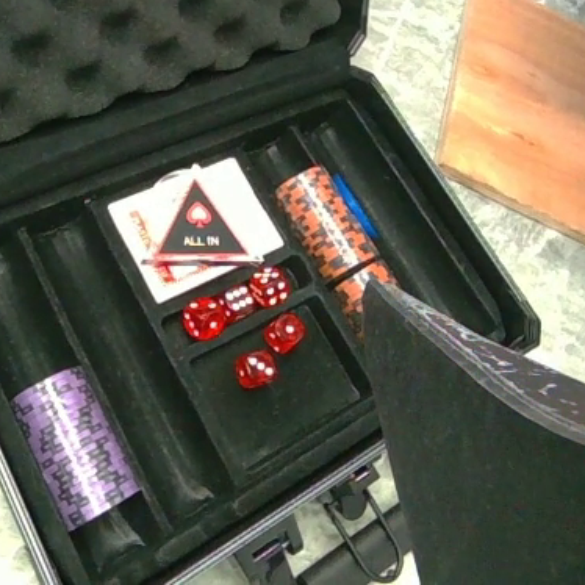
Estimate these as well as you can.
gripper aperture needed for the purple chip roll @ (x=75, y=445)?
3.7 cm
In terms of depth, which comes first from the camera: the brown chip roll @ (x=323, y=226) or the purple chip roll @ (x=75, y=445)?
the purple chip roll
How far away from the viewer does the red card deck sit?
38.8 cm
